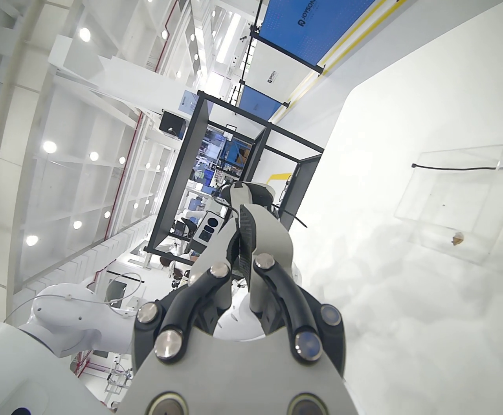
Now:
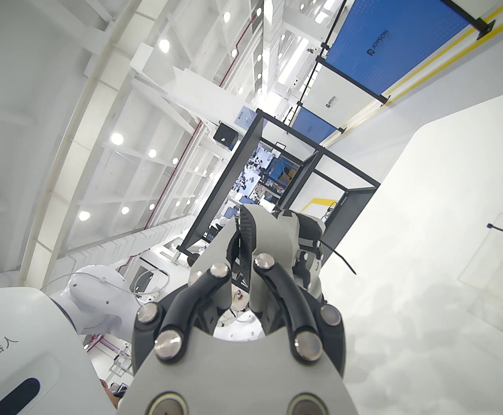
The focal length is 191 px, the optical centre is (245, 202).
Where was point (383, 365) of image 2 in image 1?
[349, 303]
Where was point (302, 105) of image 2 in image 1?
[244, 83]
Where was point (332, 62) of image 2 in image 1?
[266, 36]
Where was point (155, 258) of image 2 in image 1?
[124, 268]
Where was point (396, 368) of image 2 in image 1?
[360, 303]
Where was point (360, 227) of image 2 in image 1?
[314, 191]
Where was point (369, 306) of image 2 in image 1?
[330, 257]
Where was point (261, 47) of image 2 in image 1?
[192, 26]
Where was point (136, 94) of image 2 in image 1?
[61, 93]
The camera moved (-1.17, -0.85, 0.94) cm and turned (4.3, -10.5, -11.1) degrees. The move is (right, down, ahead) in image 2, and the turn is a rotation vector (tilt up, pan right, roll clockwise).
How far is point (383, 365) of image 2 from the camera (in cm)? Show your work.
In image 1: (349, 303)
Lens distortion: too large to triangulate
Depth by eye ~ 25.5 cm
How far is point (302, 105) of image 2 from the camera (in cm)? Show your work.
In image 1: (244, 83)
Lens distortion: small
Corrected for the turn = (244, 83) rotated by (-4.3, 10.5, 11.1) degrees = (300, 105)
Parallax in x = 300 - 302 = -2 px, too small to triangulate
Depth by eye ~ 393.6 cm
